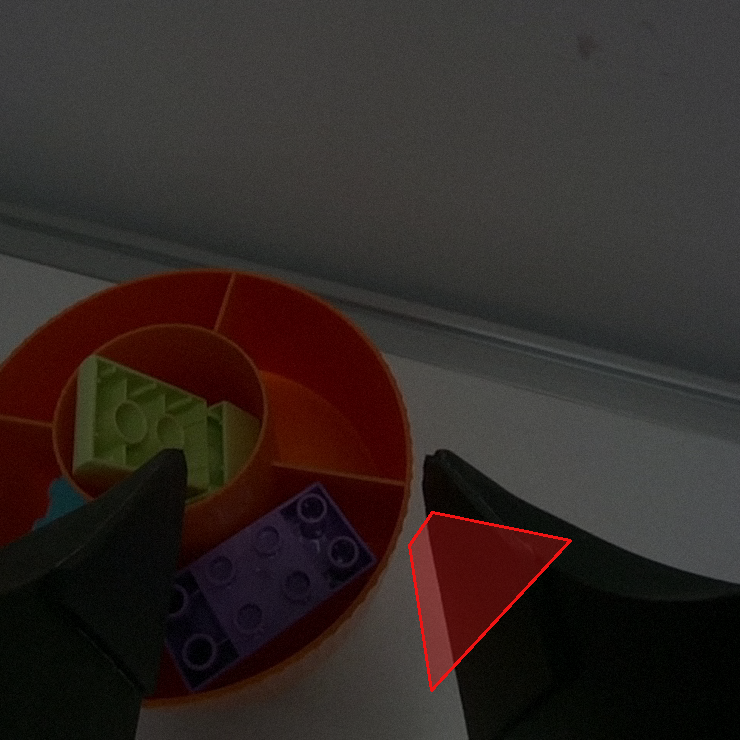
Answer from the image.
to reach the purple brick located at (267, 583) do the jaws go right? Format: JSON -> {"value": false}
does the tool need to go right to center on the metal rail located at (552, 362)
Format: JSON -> {"value": true}
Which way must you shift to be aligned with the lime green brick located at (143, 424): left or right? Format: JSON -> {"value": "left"}
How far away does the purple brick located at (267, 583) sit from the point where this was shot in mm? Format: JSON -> {"value_mm": 174}
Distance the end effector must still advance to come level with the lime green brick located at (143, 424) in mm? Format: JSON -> {"value_mm": 27}
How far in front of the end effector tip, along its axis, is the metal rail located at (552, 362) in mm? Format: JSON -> {"value_mm": 148}
